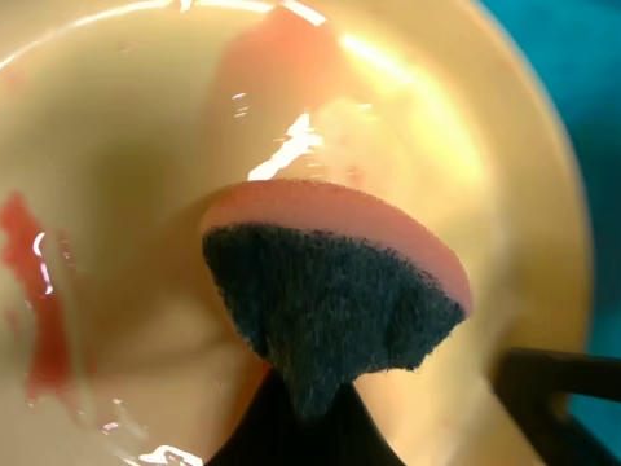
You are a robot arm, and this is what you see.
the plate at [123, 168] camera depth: 99 millimeters
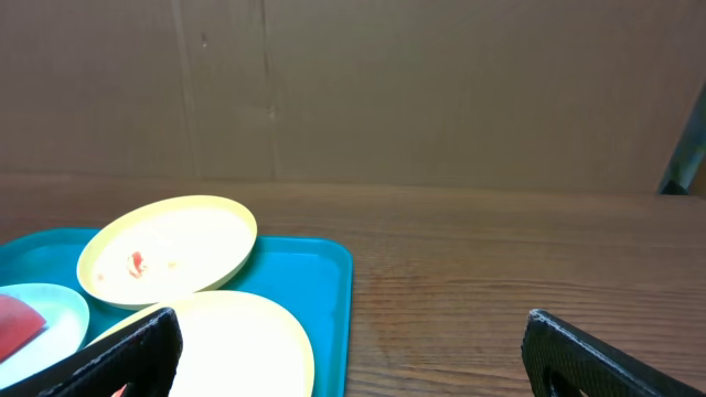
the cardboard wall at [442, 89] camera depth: 547 millimeters
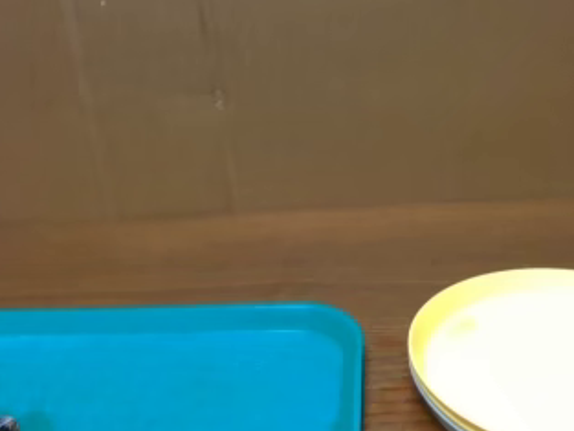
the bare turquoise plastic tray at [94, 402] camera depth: 389 millimeters
